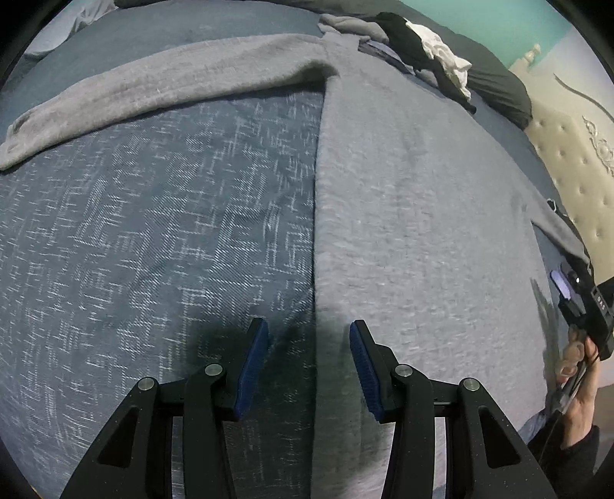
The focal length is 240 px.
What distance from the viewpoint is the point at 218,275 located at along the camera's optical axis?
0.13 m

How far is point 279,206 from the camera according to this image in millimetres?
154

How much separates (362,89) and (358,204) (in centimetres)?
18.5

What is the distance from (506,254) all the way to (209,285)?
13.24 inches

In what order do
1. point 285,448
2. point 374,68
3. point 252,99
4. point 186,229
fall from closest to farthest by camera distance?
point 285,448, point 186,229, point 252,99, point 374,68

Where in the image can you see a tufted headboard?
(576, 161)

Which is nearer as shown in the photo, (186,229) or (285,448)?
(285,448)

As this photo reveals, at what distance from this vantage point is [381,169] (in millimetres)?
191

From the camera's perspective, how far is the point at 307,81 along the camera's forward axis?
201 mm

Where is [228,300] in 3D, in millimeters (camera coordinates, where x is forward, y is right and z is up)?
(125, -44, -23)

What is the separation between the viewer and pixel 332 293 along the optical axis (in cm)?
13.7

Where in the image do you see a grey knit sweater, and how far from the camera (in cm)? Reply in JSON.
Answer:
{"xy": [415, 215], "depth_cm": 18.8}

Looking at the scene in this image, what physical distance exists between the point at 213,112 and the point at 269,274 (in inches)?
5.68

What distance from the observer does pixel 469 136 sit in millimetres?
315

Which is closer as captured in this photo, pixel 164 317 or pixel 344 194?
pixel 164 317

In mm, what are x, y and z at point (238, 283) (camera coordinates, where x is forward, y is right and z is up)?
(130, -40, -14)

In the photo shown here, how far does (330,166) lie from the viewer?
0.17m

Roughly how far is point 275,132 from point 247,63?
0.11 meters

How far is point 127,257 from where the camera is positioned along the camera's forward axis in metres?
0.11

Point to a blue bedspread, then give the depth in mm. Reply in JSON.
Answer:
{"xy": [154, 238], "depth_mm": 122}
